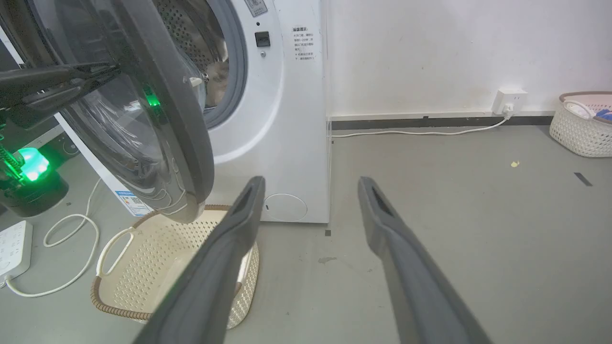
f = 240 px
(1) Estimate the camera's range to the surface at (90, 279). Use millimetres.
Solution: 604 mm from the camera.
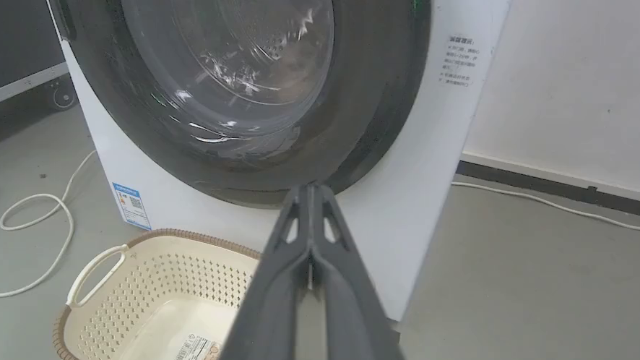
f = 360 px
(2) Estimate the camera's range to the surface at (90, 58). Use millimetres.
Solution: 484 mm from the camera.
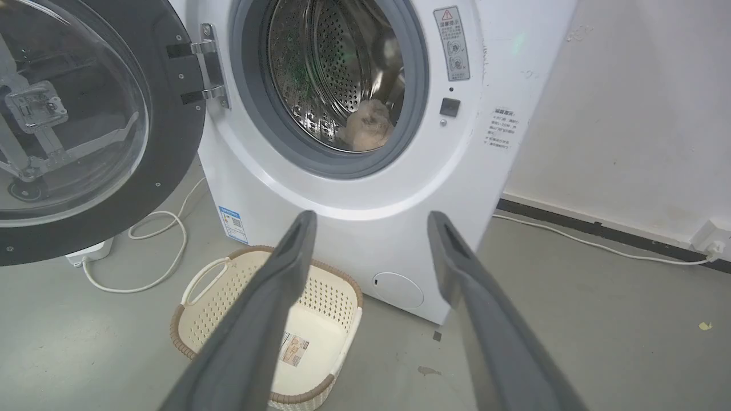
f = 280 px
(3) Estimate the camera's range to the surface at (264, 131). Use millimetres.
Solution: 532 mm from the camera.
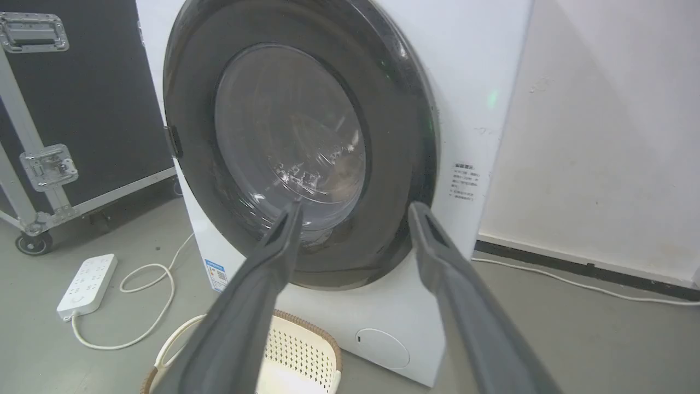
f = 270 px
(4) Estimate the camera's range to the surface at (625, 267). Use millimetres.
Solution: 760 mm from the camera.
